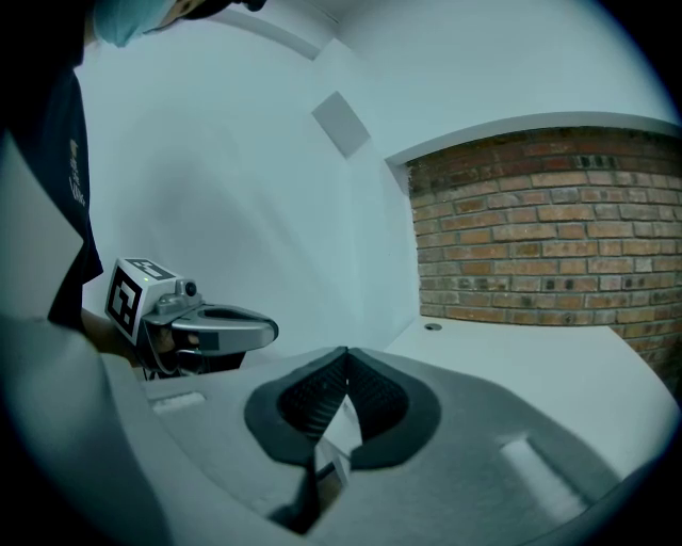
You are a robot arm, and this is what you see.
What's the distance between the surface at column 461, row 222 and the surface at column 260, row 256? Approximately 69.8 centimeters.
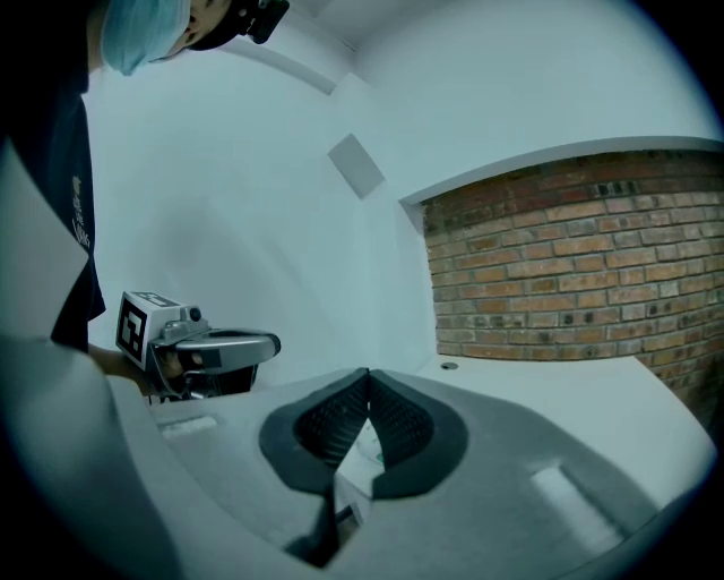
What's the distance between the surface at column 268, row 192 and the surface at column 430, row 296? Approximately 72.3 centimeters.
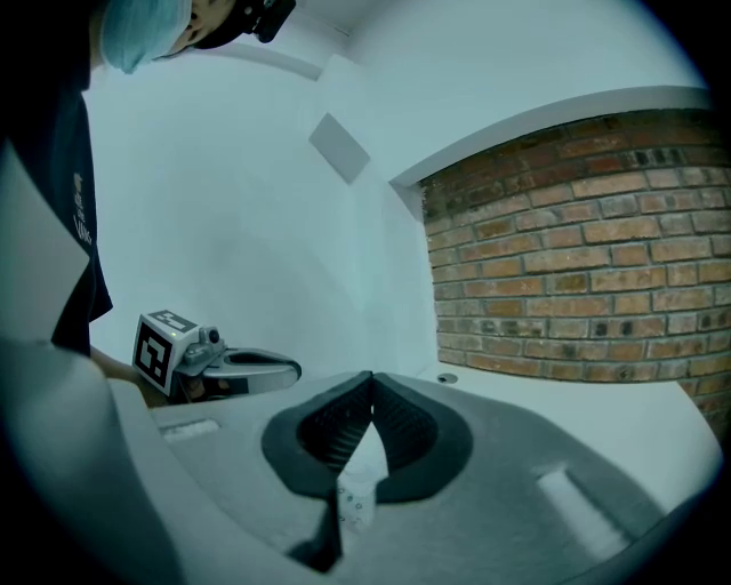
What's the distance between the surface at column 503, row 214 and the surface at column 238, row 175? Approximately 78.4 centimeters.
